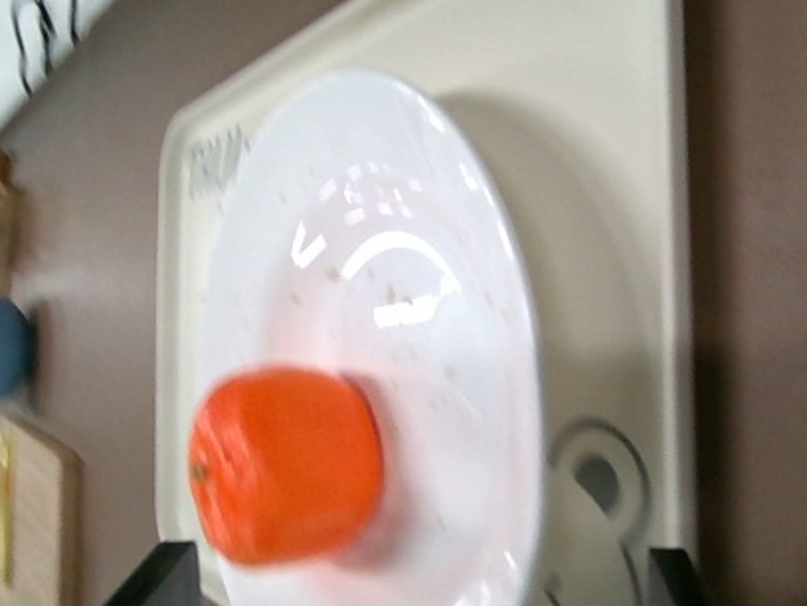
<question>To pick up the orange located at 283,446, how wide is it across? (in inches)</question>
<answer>2.6 inches</answer>
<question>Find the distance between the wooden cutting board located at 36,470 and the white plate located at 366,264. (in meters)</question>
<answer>0.629 meters</answer>
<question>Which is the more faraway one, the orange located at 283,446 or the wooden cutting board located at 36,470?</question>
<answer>the wooden cutting board</answer>
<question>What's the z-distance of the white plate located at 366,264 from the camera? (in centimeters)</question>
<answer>27.8 centimeters</answer>
